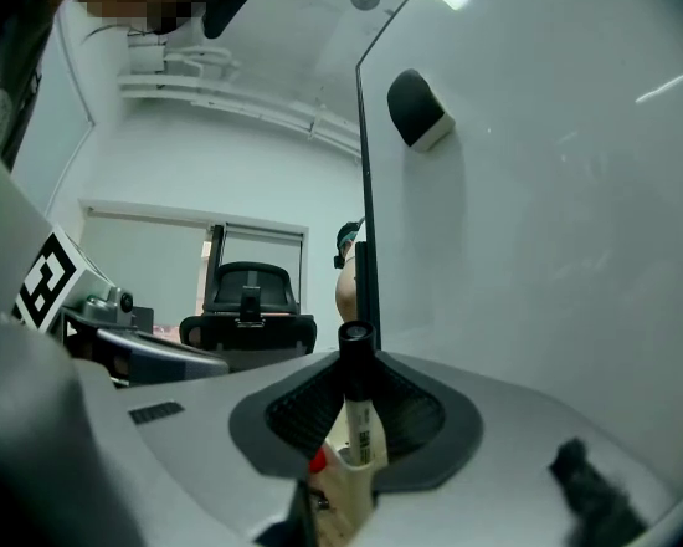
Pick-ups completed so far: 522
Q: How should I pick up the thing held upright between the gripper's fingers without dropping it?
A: Grip it gently but firmly around its body rather than pulling on its cap, which could come off.
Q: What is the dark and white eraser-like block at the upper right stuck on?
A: The shiny white board
Q: Tell me the distance between the camera and the whiteboard marker near x=355, y=405. Tell me briefly.
A: About 99 mm.
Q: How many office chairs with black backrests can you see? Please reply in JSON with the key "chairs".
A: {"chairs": 1}
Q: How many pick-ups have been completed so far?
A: 522 pick-ups
